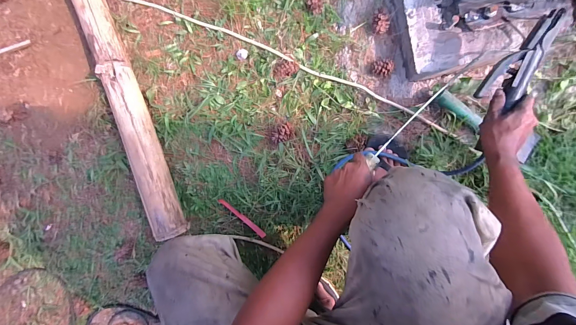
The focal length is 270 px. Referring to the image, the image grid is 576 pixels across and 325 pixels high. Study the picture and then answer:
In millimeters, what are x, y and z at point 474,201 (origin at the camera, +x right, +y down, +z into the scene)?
(191, 40, 274)

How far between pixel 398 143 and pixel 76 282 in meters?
0.98

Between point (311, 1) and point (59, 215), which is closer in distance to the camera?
point (311, 1)

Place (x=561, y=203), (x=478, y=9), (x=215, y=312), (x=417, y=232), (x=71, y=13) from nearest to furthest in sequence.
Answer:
(x=417, y=232)
(x=215, y=312)
(x=478, y=9)
(x=561, y=203)
(x=71, y=13)

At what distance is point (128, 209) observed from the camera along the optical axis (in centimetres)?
77.1

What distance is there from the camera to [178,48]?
0.73 m

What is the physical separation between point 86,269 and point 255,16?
85.8 centimetres

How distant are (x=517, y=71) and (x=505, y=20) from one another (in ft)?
0.56

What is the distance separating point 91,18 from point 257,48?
1.377 ft

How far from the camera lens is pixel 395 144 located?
0.68m

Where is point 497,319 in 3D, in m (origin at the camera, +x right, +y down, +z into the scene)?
(0.232, 0.173, 0.297)

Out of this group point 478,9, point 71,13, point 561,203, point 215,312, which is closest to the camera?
point 215,312

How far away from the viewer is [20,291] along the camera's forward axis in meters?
0.80

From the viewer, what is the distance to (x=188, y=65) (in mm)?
735

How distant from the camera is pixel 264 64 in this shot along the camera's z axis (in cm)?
71.5

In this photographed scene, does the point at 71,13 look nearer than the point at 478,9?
No

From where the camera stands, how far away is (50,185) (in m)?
0.78

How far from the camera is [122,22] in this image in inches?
28.71

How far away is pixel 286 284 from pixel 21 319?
0.95 meters

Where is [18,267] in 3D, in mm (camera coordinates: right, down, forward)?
(-793, 308, 789)

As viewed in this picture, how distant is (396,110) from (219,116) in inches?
18.40

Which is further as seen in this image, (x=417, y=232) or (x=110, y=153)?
(x=110, y=153)

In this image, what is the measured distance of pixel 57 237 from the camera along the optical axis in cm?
78.5
